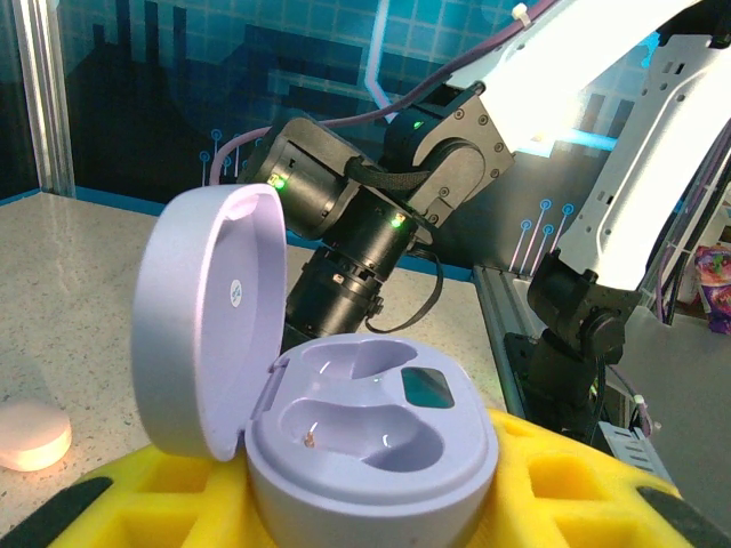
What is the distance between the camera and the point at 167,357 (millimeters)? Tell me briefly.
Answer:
The camera sees the point at 167,357 at a depth of 60 mm.
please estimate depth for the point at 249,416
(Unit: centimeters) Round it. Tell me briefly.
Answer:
The depth of the point at 249,416 is 8 cm.
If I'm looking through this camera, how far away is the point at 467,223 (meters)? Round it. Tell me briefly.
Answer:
From the lens, the point at 467,223 is about 0.73 m away.
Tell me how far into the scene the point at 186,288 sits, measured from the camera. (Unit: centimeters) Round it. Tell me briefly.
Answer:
The estimated depth of the point at 186,288 from the camera is 6 cm.
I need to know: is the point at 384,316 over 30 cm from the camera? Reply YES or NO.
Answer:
YES.
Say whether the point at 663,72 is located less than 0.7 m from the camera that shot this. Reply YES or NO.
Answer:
YES.
